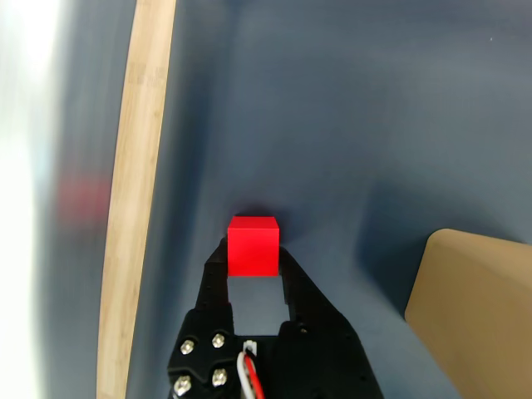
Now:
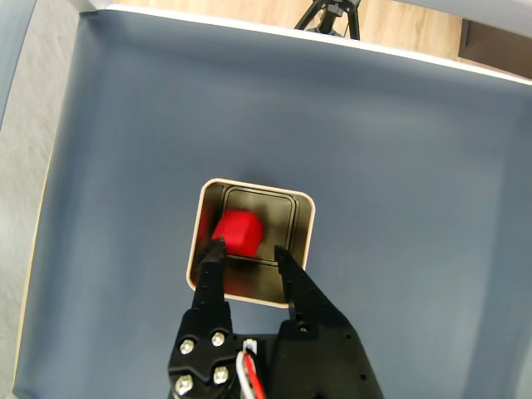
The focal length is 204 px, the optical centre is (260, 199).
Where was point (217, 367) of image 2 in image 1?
on the gripper
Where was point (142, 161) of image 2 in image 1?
[299, 154]
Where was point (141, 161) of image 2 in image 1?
[298, 154]
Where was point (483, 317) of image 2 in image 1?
out of view
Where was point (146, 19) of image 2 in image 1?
out of view
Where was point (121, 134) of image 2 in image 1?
[266, 109]
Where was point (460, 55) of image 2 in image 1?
out of view
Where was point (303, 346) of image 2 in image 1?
on the gripper
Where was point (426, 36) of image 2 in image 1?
out of view
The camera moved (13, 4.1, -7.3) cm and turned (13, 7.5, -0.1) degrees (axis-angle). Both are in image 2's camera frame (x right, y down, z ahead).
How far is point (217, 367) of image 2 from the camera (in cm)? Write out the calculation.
Match in image 1: it moves with the camera, so can't triangulate
Estimated depth ≈ 7.0 cm
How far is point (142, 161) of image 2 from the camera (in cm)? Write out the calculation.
Match in image 1: (299, 154)
Lens distortion: small
Without the rotation = (299, 154) rotated by (-13, -7.5, 0.1) degrees = (271, 201)
Parallax in x = 271 - 142 = 129 px
Pixels from centre = 271 - 260 = 11 px
Depth = (focal length × move right - pixels from centre × move ahead) / parallax = (204 × 13 - 11 × (-7.3)) / 129 = (2652 - (-80.3)) / 129 = 2732.3 / 129 = 21.2 cm
